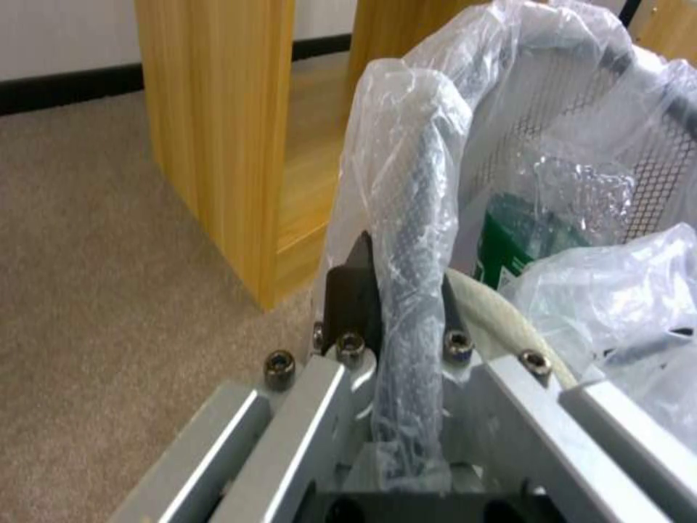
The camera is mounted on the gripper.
pixel 441,211 depth estimate:
10 centimeters
straight-line distance pixel 404,308 to pixel 129,281:
58 centimeters
viewer distance to pixel 612,220:
18 centimeters
depth reading for pixel 404,308:
10 centimeters
pixel 661,163 distance to camera:
17 centimeters
distance from camera to pixel 395,404:
9 centimeters
true distance pixel 395,404 to pixel 123,206:
70 centimeters
